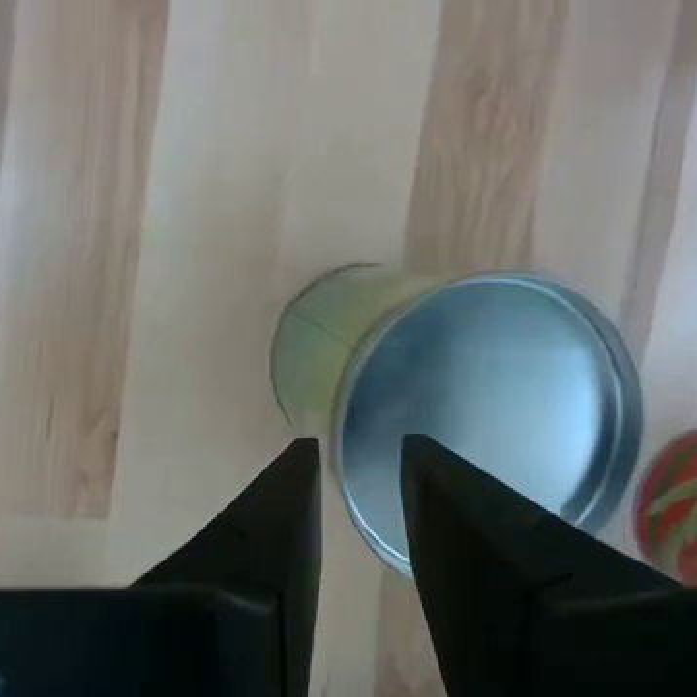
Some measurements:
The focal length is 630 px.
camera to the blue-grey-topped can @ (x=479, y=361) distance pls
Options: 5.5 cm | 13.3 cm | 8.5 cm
13.3 cm
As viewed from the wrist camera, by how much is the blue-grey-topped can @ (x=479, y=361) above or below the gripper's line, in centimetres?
0.9 cm up
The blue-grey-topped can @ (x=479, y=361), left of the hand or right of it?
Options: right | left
right
